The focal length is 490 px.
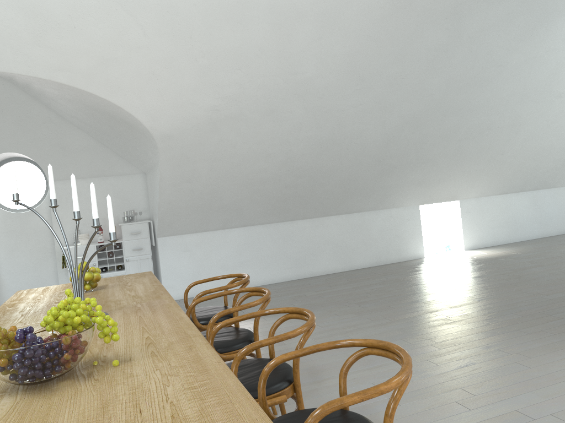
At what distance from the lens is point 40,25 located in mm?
3971

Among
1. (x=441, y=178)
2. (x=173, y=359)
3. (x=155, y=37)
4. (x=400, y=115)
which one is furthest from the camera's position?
(x=441, y=178)

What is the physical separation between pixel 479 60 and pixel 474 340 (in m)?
3.50

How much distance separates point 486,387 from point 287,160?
386cm

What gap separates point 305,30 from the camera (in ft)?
15.7

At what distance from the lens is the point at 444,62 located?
571 centimetres

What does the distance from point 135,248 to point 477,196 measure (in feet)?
19.4

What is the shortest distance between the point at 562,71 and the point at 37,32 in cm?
628

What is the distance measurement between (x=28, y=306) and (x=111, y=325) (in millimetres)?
1712

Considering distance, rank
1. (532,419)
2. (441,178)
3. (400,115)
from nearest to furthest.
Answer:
(532,419)
(400,115)
(441,178)

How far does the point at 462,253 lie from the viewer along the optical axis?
8433mm

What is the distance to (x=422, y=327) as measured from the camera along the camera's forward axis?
4.42 metres

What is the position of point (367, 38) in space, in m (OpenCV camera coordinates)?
(0.88, -1.65, 5.09)

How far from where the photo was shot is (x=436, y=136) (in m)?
6.88

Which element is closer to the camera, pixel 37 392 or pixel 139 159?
pixel 37 392

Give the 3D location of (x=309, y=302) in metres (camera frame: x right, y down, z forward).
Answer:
(0.33, 1.27, 5.91)

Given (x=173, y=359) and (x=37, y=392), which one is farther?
(x=173, y=359)

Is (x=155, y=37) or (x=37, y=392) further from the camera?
(x=155, y=37)

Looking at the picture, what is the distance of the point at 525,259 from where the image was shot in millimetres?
7201

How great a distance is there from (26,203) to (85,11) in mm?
39117

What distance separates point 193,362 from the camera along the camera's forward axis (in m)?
1.64

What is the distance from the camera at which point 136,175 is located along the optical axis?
24.5ft

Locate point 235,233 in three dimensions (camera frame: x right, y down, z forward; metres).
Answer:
(-0.69, 0.54, 7.25)
